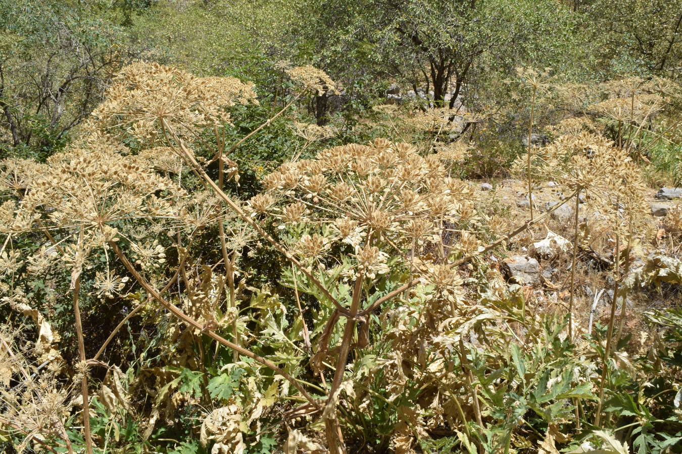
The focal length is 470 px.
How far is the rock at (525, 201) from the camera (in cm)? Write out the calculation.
Opposite edges: (516, 201), (537, 201)
Physical size ≈ 35.7 cm
Apparent size = 537 - 516 = 21 px
Depth = focal length × physical size / apparent size = 470 × 35.7 / 21 = 799.0 cm
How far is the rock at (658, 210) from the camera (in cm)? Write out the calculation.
Opposite edges: (650, 208), (669, 208)
Physical size ≈ 26.8 cm
Apparent size = 669 - 650 = 19 px
Depth = focal length × physical size / apparent size = 470 × 26.8 / 19 = 662.9 cm
